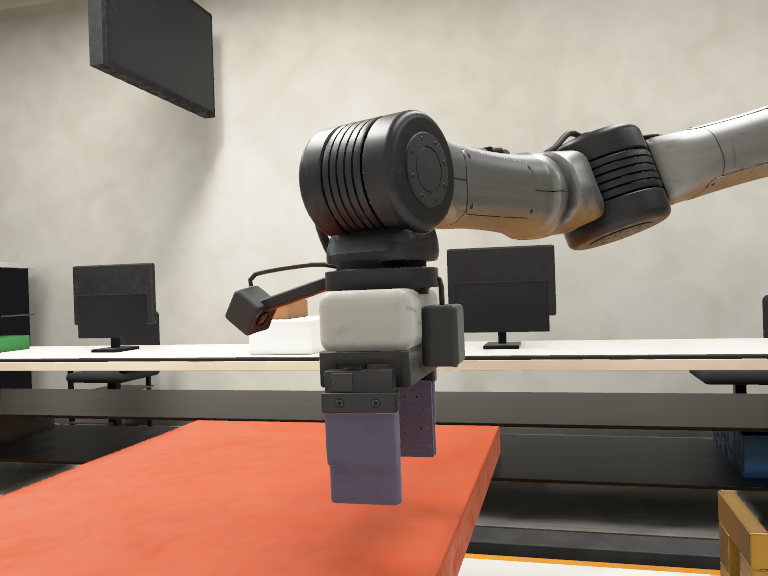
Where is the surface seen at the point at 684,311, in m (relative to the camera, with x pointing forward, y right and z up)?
(4.713, 2.070, -0.162)

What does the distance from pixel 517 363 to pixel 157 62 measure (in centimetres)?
320.0

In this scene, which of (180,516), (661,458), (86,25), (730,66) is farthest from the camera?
(86,25)

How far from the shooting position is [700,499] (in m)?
3.356

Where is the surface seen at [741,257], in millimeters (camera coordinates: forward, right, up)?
(4621, 2415, 206)

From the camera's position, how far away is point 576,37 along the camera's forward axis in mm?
4874

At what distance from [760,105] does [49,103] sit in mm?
5635

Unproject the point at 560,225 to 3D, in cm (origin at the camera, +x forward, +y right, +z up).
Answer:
(58.9, 15.2, 5.4)

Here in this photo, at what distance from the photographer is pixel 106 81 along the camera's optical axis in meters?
5.835

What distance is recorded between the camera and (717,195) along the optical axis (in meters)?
4.655

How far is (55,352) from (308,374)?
1901 mm

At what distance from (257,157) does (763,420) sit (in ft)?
13.215

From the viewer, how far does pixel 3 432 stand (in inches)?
159.76

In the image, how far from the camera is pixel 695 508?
3.228 m

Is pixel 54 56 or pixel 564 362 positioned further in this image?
pixel 54 56

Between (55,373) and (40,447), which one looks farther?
(55,373)

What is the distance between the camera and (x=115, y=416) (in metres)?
3.497

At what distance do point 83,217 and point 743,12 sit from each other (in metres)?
5.326

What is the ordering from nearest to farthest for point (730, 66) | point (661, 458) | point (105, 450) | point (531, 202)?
1. point (531, 202)
2. point (661, 458)
3. point (105, 450)
4. point (730, 66)

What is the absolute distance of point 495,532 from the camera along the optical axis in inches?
32.17

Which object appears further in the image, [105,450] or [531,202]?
[105,450]

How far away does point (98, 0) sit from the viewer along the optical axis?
4.011 meters

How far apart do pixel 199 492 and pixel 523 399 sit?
3.233 metres
